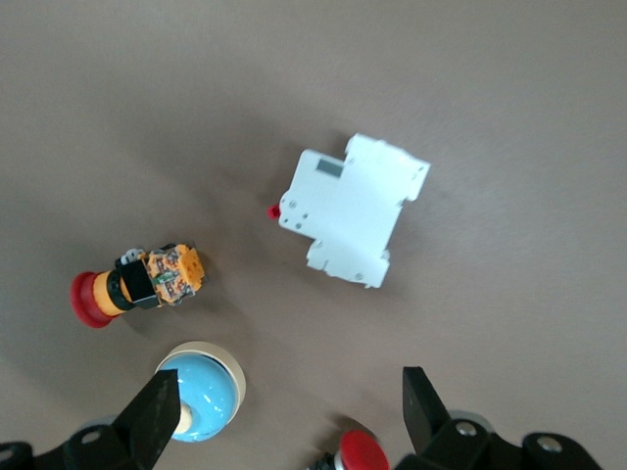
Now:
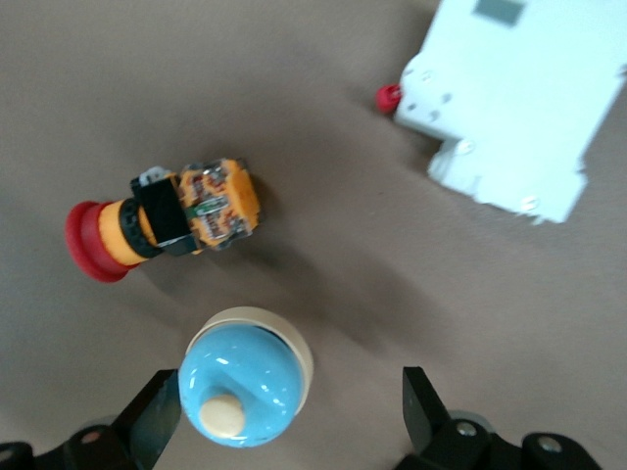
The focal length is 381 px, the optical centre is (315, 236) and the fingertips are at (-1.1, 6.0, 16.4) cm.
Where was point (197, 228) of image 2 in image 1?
[159, 291]
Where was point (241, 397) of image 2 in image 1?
[190, 405]
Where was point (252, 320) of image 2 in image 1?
[200, 351]
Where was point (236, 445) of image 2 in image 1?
[188, 439]
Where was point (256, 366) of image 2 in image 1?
[202, 384]
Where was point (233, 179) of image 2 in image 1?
[183, 259]
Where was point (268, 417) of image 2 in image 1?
[211, 419]
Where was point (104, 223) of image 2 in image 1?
[96, 287]
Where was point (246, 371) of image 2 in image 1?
[195, 387]
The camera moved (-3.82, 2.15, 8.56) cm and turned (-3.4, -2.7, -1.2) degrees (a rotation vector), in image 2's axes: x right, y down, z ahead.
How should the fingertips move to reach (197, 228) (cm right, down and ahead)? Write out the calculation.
Match in image 1: (159, 291)
Lens distortion: small
Corrected for the turn = (159, 291) rotated by (3.4, 2.7, 1.2) degrees = (180, 264)
Disparity in y = 264 - 228 = 36 px
Pixels from centre = 264 - 236 = 28 px
Depth = (focal length * move down - pixels from centre * move ahead) / disparity = (381 * 2.15 - 28 * 8.56) / 36 = (819.15 - 239.68) / 36 = 579.47 / 36 = 16.1 cm
Right of the camera = (x - centre x) * depth / focal length = (197 - 315) * 16.1 / 381 = -5.0 cm
Down from the camera = (y - centre y) * depth / focal length = (228 - 236) * 16.1 / 381 = -0.3 cm
From the fingertips = (right, down, depth) - fingertips = (-5.0, -0.3, 16.1) - (-1.1, 6.0, 16.4) = (-3.9, -6.3, -0.3) cm
Would closing now pinch that exact spot? no
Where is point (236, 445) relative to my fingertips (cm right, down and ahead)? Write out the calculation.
Match in image 1: (188, 439)
Lens distortion: small
Corrected for the turn = (188, 439) rotated by (3.4, 2.7, 1.2) degrees = (207, 406)
Disparity in y = 406 - 445 = -39 px
Pixels from centre = 406 - 236 = 170 px
Depth = (focal length * move down - pixels from centre * move ahead) / disparity = (381 * 2.15 - 170 * 8.56) / (-39) = (819.15 - 1455.2) / (-39) = -636.05 / (-39) = 16.3 cm
Right of the camera = (x - centre x) * depth / focal length = (236 - 315) * 16.3 / 381 = -3.4 cm
Down from the camera = (y - centre y) * depth / focal length = (445 - 236) * 16.3 / 381 = 8.9 cm
From the fingertips = (right, down, depth) - fingertips = (-3.4, 8.9, 16.3) - (-1.1, 6.0, 16.4) = (-2.3, 2.9, -0.1) cm
Would closing now pinch that exact spot? no
